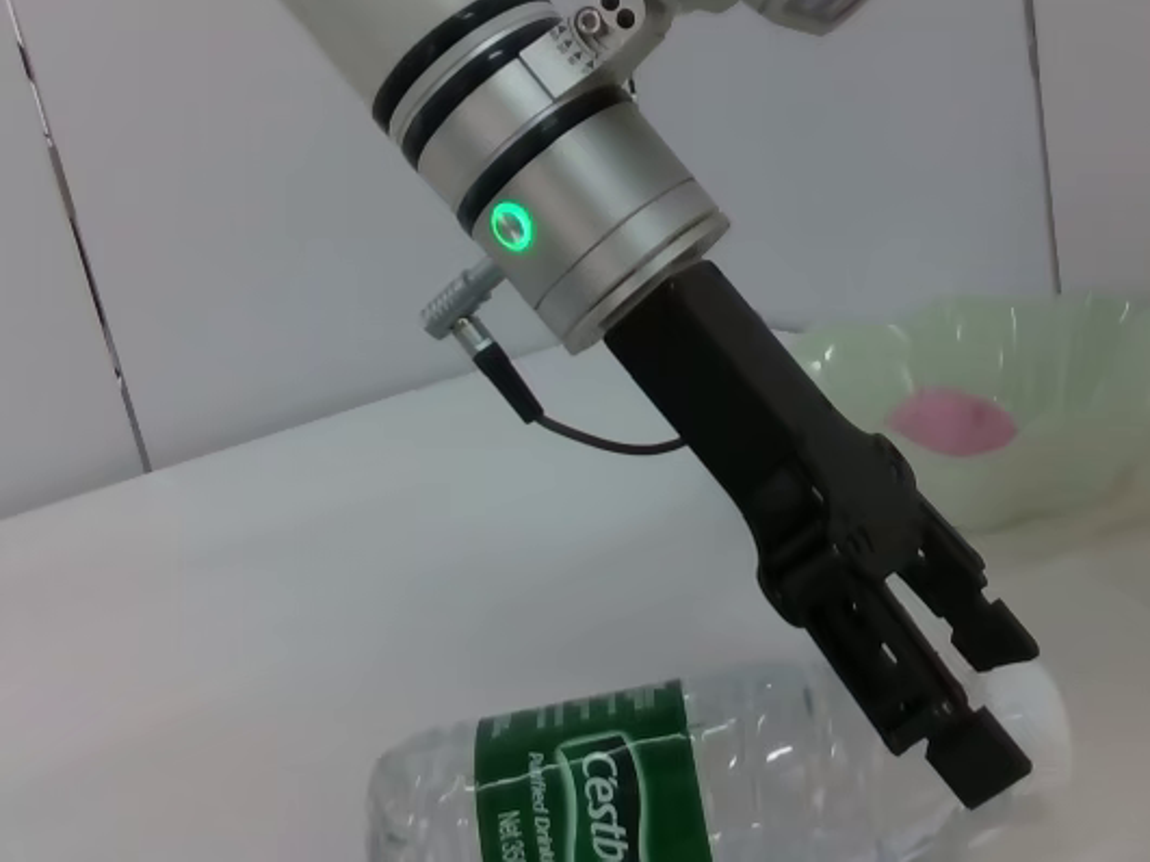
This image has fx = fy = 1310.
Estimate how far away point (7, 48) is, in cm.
79.6
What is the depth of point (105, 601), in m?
0.640
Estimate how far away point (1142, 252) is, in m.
0.675
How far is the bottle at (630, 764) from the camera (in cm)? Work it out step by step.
Real size ≈ 18.4 cm
Endpoints: (375, 767), (1068, 761)
Apparent size = √((1068 - 375)² + (767 - 761)²) = 693 px
Distance from the camera = focal length · real size / apparent size = 1310 · 18.4 / 693 = 34.8 cm
